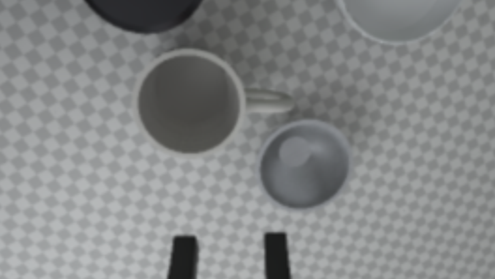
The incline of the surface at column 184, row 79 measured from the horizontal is 0 deg.
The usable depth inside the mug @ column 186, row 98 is 62 mm.
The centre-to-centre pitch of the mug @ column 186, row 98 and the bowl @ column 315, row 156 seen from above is 105 mm.
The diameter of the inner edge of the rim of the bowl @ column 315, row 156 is 73 mm.
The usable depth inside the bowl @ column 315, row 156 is 38 mm.
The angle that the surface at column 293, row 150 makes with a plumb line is 89 deg.
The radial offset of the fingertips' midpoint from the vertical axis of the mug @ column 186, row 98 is 20 mm.
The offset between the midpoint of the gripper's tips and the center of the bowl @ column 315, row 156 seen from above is 85 mm.
